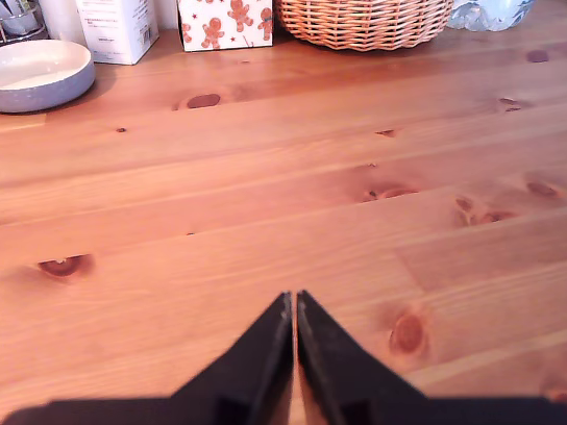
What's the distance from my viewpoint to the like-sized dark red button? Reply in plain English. The camera can't see the like-sized dark red button from here.
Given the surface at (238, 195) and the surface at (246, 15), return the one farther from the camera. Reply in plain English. the surface at (246, 15)
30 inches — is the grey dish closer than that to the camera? Yes
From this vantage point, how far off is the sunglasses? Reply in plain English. This photo doesn't show any sunglasses.
